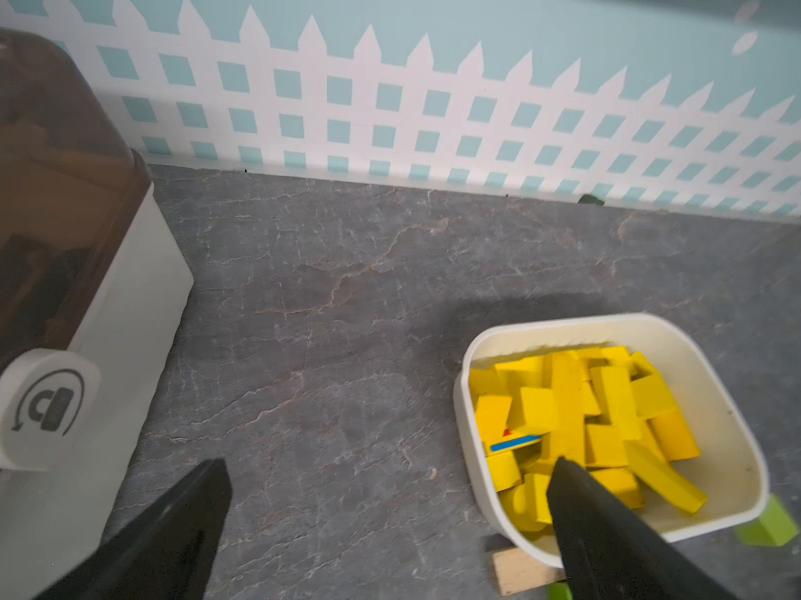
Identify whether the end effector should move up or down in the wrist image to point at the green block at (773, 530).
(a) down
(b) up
a
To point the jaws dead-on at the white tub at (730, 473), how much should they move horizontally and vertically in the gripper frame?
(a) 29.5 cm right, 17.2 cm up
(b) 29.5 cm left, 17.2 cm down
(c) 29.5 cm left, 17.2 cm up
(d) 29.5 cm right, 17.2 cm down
d
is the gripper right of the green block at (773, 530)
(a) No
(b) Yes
a
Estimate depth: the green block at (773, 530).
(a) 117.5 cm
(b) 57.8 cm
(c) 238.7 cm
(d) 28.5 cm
d
